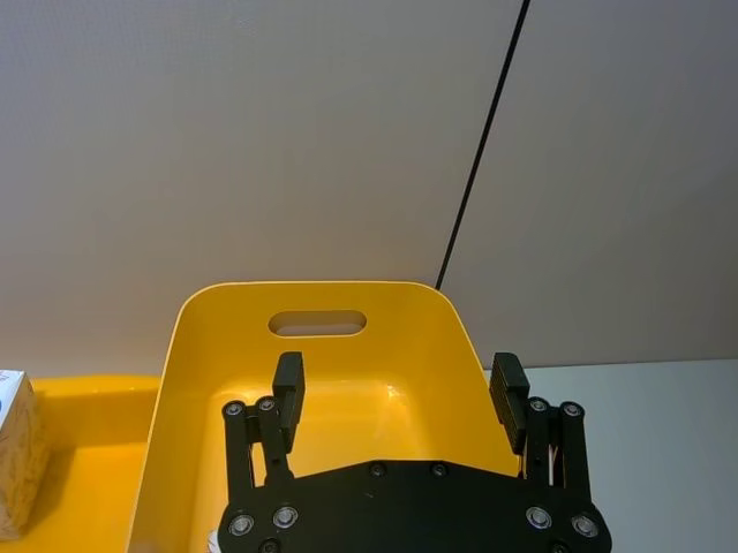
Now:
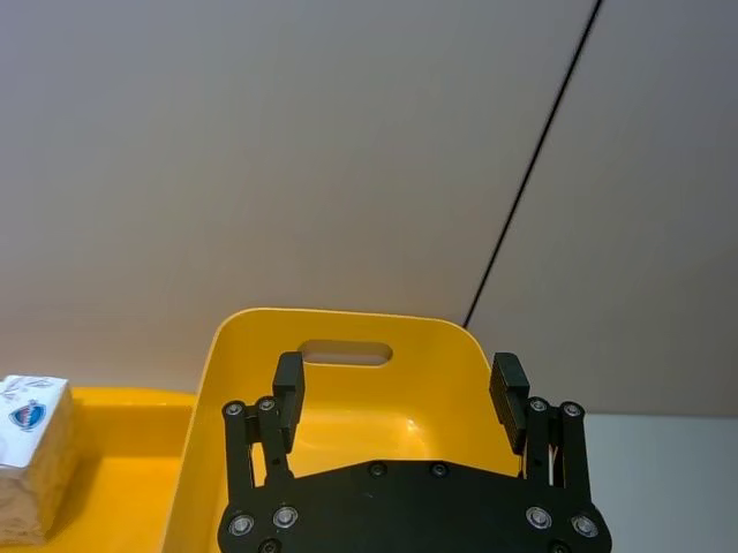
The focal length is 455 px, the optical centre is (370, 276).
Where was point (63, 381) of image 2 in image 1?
[20, 373]
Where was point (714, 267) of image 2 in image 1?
[686, 210]
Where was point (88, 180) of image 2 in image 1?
[18, 159]
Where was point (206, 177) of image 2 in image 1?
[148, 148]
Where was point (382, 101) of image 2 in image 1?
[327, 52]
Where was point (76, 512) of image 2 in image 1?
[52, 504]
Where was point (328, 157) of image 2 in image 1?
[275, 117]
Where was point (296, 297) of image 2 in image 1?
[261, 270]
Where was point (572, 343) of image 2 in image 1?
[548, 297]
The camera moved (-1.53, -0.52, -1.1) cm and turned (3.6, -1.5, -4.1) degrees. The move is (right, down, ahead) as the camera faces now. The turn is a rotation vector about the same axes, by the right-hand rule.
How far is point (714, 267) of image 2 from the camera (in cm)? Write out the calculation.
Same point in image 1: (686, 210)
Lens distortion: small
With the camera's turn undone = (686, 210) rotated by (-3.6, 1.5, 4.1) degrees = (705, 261)
Shift in x = 705 - 714 = -9 px, too small to triangulate
Estimated depth ≈ 35.3 cm
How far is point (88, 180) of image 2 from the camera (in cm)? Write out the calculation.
Same point in image 1: (18, 159)
Lens distortion: small
With the camera's turn undone = (18, 159) rotated by (-3.6, 1.5, 4.1) degrees = (50, 167)
Shift in x = 50 - 88 = -38 px
Pixels from centre = 50 - 370 = -320 px
Depth = (focal length · move right - pixels from centre · move ahead) / shift = (455 · (-1.53) - (-320) · (-1.1)) / (-38) = (-696.15 - 352) / (-38) = -1048.15 / (-38) = 27.6 cm
